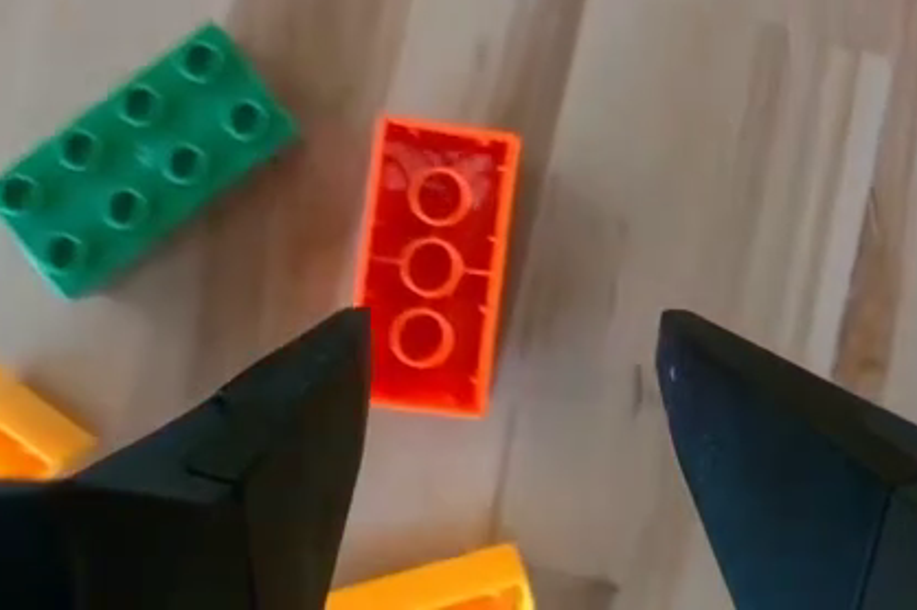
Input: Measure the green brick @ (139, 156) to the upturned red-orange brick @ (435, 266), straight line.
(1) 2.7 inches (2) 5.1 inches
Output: 1
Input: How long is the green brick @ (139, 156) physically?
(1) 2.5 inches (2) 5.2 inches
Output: 1
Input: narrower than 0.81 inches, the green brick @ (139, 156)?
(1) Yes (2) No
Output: 2
